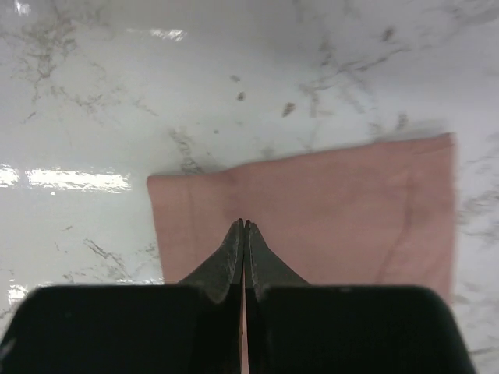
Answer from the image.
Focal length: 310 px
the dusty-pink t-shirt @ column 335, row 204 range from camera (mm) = 235
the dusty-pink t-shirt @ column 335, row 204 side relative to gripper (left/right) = right
